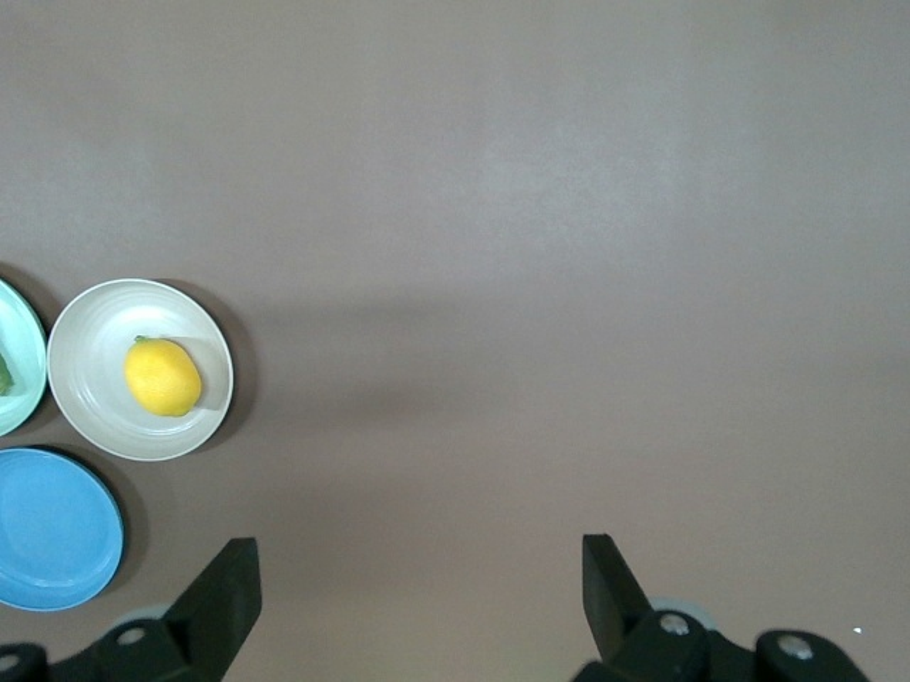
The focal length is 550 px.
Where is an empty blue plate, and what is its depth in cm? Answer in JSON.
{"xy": [56, 529], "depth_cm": 62.7}
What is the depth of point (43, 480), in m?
0.615
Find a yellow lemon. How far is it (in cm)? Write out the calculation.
Location: (164, 377)
Opposite edges: (163, 340), (163, 415)
Size in pixels = 415 - 340 = 75 px
Physical size ≈ 7.6 cm
Depth = focal length * physical size / size in pixels = 550 * 7.6 / 75 = 55.7 cm
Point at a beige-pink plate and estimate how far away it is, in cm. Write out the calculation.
Location: (93, 409)
Opposite edges: (49, 370), (233, 370)
Size in pixels = 233 - 49 = 184 px
Physical size ≈ 19.4 cm
Depth = focal length * physical size / size in pixels = 550 * 19.4 / 184 = 58.0 cm
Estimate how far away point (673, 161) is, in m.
0.546
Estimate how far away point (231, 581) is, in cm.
13.0
